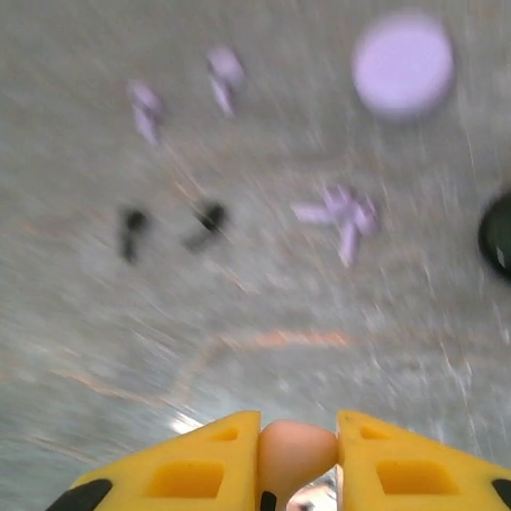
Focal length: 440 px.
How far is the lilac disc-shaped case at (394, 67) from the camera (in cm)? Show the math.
True size ≈ 5.0 cm
Endpoints: (352, 67), (454, 67)
Apparent size = 454 − 352 = 102 px
Depth = focal length × true size ÷ apparent size = 440 × 5.0 ÷ 102 = 21.6 cm
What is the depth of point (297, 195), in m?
0.244
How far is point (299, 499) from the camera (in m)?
0.220
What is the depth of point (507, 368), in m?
0.201
